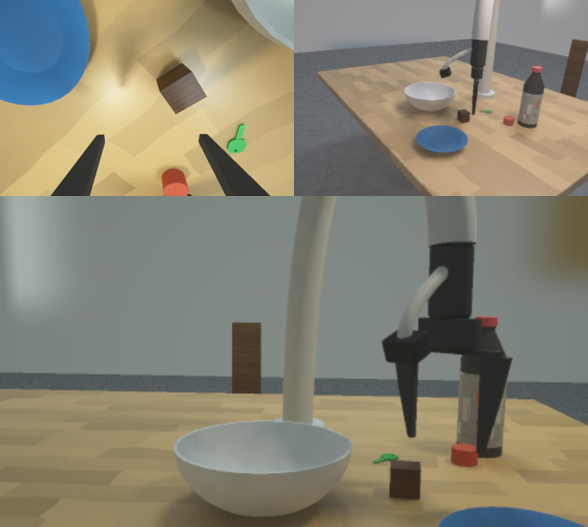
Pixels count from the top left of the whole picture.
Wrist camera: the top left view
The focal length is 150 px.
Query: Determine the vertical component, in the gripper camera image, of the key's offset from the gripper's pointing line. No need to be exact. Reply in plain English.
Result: Should be 0.05 m down.
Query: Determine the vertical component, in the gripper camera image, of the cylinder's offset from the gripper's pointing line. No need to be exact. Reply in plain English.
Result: Should be 0.11 m down.
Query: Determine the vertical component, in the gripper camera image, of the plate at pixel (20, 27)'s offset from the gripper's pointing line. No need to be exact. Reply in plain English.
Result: Should be 0.09 m up.
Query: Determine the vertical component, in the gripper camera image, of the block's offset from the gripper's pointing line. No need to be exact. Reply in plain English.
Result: Should be 0.04 m up.
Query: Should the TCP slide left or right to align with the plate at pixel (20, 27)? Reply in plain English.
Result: Left!
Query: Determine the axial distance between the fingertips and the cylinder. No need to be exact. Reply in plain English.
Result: I'd say 0.04 m.
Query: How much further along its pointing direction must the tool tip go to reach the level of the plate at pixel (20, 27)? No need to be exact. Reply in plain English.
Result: It's 0.06 m.
